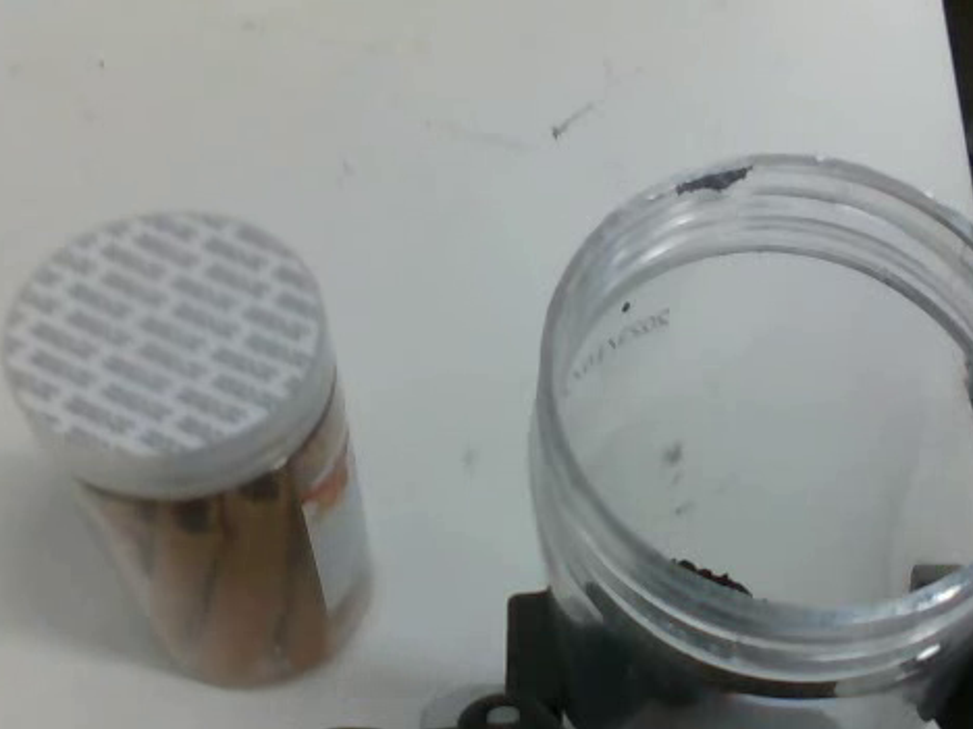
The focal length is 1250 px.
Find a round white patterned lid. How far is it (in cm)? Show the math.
Location: (169, 354)
Opposite edges: (12, 388), (326, 323)
Apparent size = √((326 - 12)² + (388 - 323)²) = 321 px
Real size ≈ 6.1 cm
Depth = focal length × real size / apparent size = 1250 × 6.1 / 321 = 23.8 cm
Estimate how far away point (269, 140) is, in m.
0.44
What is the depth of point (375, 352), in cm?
39.6
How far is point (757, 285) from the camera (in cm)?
18.3
